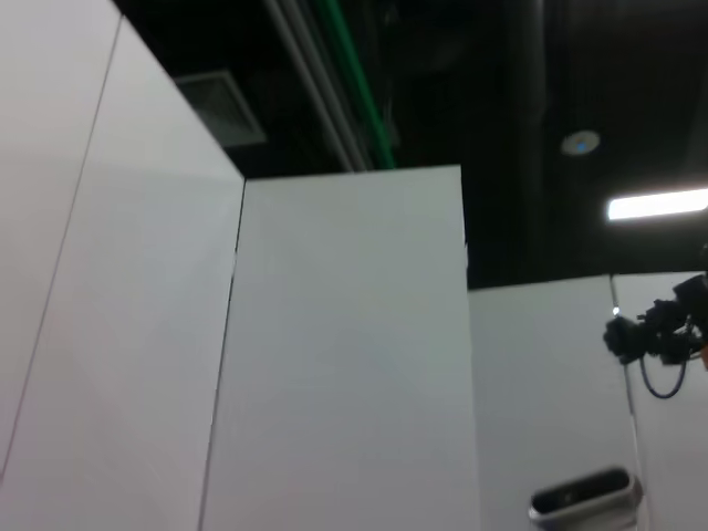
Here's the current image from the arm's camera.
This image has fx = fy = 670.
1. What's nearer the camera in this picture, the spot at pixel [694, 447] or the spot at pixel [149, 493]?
The spot at pixel [149, 493].
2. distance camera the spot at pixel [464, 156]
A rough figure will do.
317 cm.
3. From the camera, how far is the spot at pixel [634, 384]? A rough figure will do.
134 cm.
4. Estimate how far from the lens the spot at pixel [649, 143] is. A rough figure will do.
308 cm.
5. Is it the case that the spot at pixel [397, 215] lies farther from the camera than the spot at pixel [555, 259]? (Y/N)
N.
